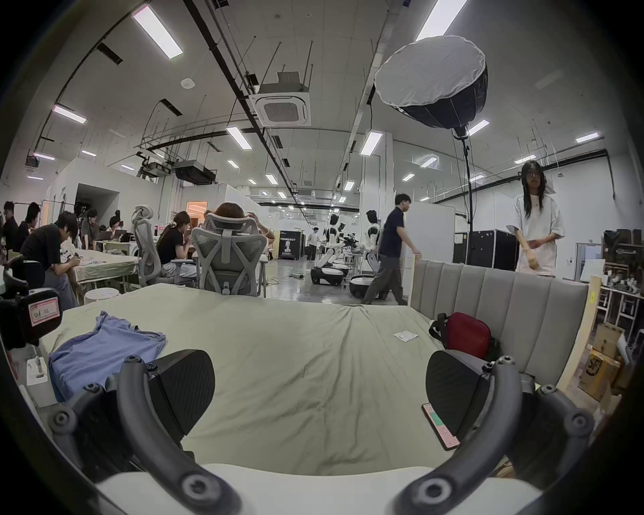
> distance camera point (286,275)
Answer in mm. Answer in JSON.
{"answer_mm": 4880}
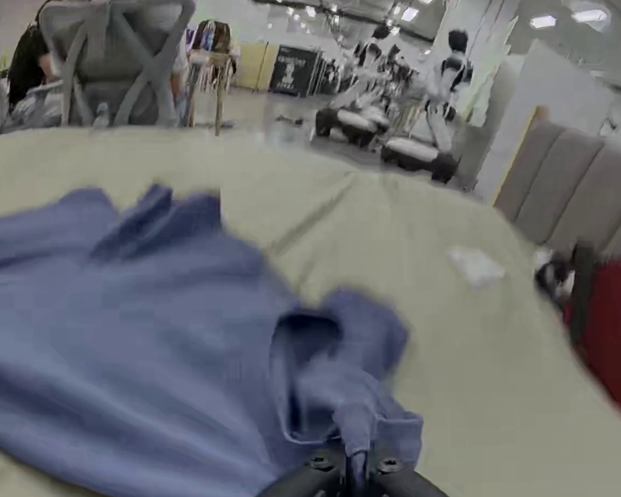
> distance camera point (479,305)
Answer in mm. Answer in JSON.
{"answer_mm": 364}
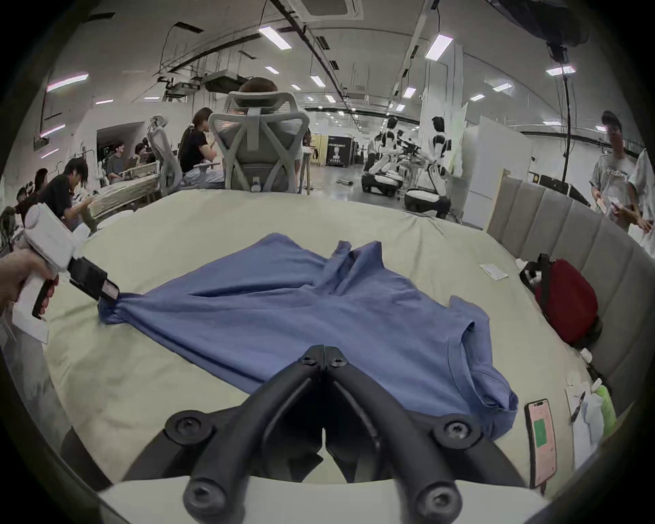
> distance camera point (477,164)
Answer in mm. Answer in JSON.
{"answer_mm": 2023}
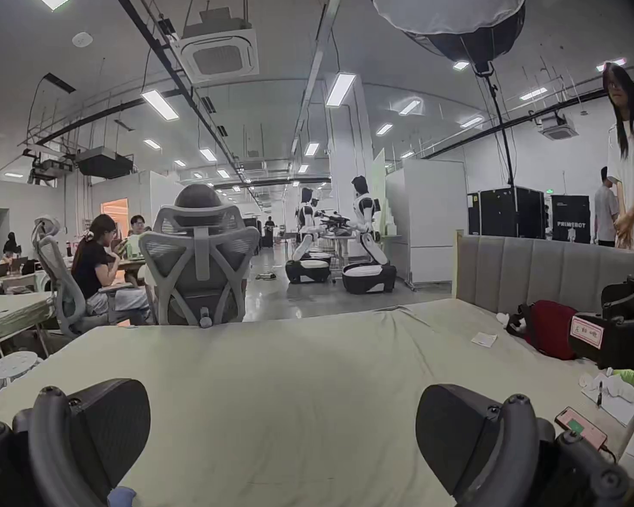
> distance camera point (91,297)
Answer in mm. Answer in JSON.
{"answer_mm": 1124}
